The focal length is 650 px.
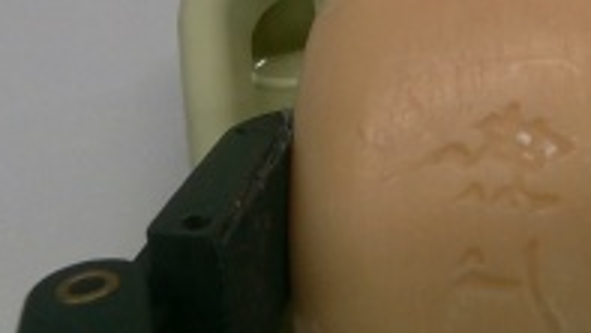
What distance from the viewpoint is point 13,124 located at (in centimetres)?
15.4

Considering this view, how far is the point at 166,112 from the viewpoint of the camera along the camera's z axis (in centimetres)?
14.9

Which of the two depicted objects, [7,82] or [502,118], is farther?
[7,82]

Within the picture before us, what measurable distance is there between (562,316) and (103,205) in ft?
0.33

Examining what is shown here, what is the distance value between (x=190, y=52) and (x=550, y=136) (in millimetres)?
67

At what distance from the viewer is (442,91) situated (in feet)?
0.25

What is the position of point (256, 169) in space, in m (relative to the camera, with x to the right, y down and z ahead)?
(-0.004, 0.000, 0.082)

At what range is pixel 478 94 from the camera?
0.07 meters

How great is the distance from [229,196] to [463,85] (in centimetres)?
3.0

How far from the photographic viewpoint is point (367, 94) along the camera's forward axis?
3.12 inches

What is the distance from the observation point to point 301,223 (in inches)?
3.33

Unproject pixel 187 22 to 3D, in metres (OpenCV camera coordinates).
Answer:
(-0.018, -0.026, 0.119)

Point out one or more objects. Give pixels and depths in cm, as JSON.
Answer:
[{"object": "pale green soap dish", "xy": [235, 16], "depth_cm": 12.1}]

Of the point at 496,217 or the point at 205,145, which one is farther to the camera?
the point at 205,145

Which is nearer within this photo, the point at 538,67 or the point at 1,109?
the point at 538,67

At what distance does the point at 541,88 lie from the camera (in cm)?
7.4

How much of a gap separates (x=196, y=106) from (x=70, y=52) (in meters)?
0.06

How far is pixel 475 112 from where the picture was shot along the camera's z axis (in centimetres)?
7.5
